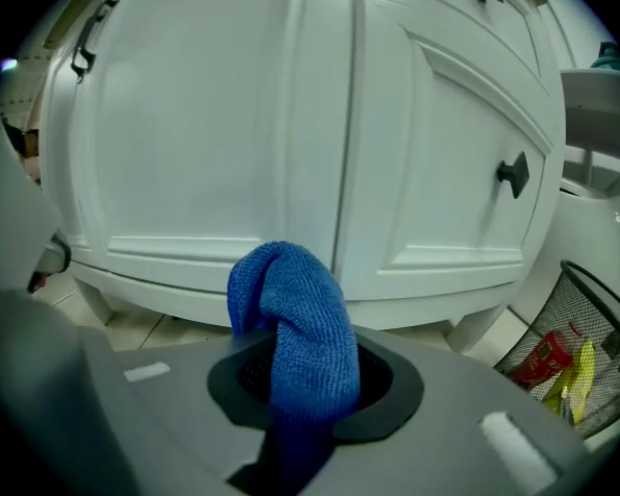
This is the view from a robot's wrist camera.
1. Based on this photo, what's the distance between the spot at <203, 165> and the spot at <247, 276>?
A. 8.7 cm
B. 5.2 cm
A.
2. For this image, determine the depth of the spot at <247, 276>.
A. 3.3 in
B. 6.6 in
A.
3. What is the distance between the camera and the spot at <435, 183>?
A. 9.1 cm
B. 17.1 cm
A.
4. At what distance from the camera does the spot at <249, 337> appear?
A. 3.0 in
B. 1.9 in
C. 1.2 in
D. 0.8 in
A.
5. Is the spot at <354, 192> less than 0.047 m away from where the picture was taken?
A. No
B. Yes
A.
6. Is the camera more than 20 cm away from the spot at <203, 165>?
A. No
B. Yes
A.
